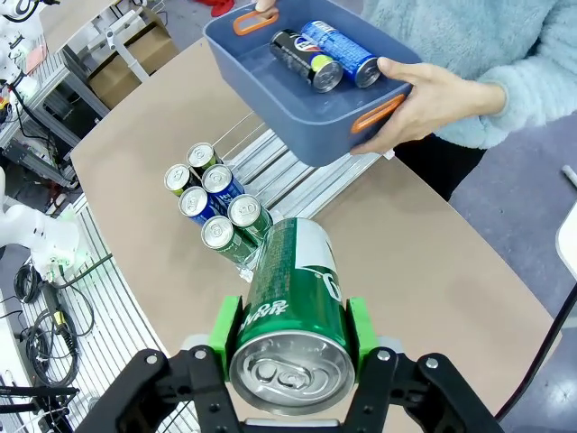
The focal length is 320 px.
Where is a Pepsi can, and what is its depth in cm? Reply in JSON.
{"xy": [196, 205], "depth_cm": 50.2}
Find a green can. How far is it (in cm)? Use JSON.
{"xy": [219, 234], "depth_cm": 47.8}
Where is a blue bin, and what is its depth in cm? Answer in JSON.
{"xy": [319, 125], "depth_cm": 32.8}
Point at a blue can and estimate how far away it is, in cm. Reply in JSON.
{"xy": [359, 63], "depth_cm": 38.8}
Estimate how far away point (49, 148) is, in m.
1.839
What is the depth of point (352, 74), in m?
0.401
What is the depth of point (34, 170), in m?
1.975
